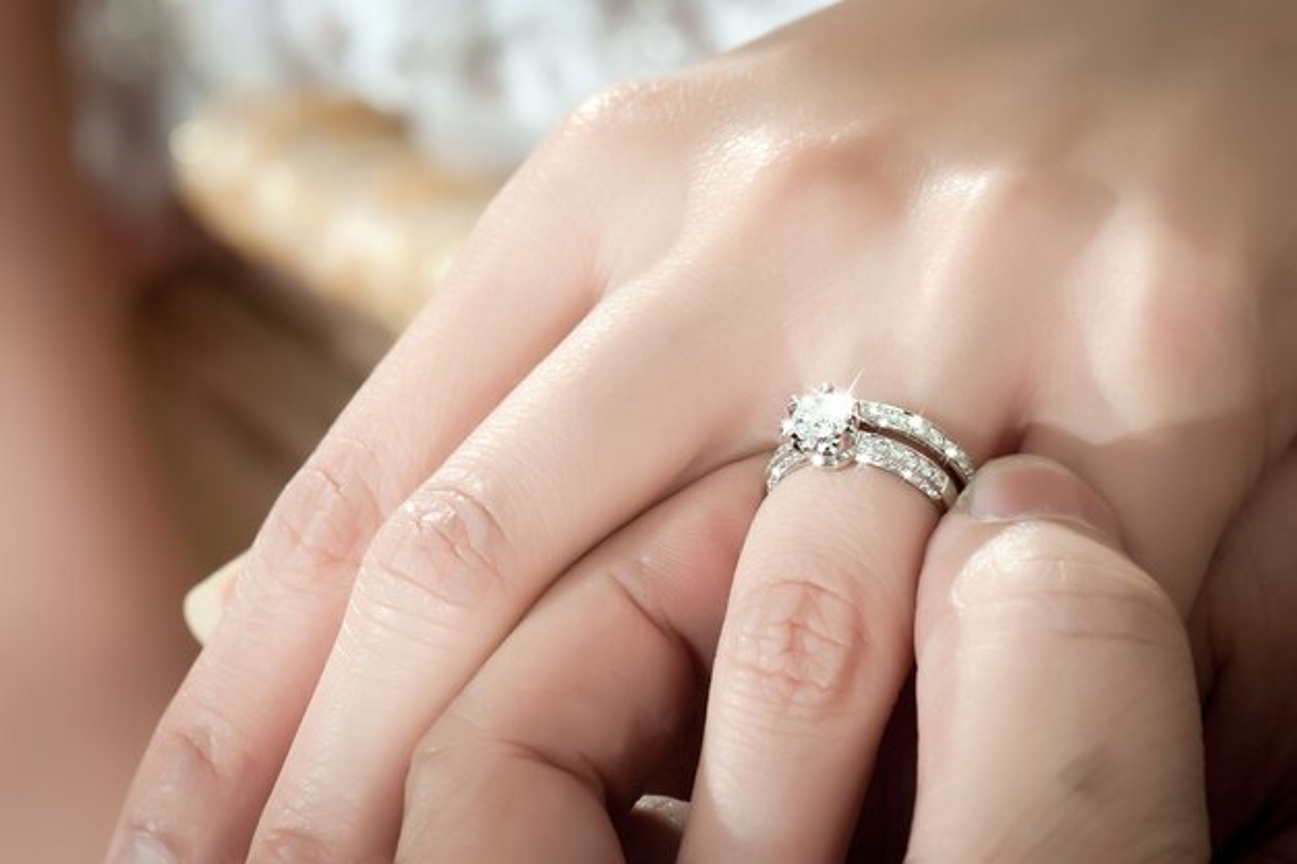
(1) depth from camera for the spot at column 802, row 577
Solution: 20.3 centimetres
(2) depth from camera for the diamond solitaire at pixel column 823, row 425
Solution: 21.1 centimetres
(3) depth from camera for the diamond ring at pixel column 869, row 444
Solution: 21.0 centimetres
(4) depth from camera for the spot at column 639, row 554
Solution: 21.6 centimetres
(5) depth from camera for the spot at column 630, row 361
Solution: 22.0 centimetres
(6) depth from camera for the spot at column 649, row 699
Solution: 21.0 centimetres
